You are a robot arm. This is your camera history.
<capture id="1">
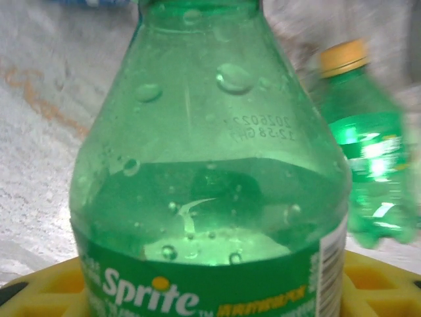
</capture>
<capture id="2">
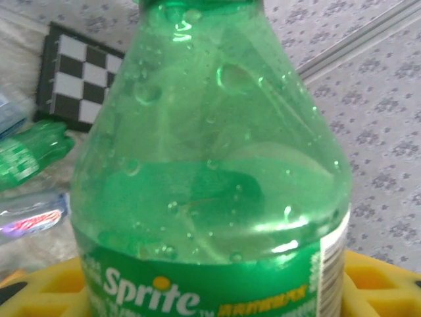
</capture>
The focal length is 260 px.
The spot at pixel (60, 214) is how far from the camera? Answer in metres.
0.346 metres

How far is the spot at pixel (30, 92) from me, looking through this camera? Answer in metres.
0.418 metres

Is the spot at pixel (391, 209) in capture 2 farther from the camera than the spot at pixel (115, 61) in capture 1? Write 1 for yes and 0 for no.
1

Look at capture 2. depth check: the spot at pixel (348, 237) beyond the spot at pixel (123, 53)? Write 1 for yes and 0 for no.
1

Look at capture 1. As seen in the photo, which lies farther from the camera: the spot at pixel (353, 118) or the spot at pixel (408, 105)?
The spot at pixel (408, 105)

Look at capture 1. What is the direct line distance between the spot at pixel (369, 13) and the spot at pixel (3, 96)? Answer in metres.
0.284 metres

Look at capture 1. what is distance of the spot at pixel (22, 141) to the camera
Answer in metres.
0.164 metres

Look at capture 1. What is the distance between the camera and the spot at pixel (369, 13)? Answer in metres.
0.219 metres

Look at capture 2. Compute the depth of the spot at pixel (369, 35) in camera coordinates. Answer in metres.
0.646 metres

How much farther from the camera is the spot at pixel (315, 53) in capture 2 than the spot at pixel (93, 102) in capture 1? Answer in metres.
0.544 metres

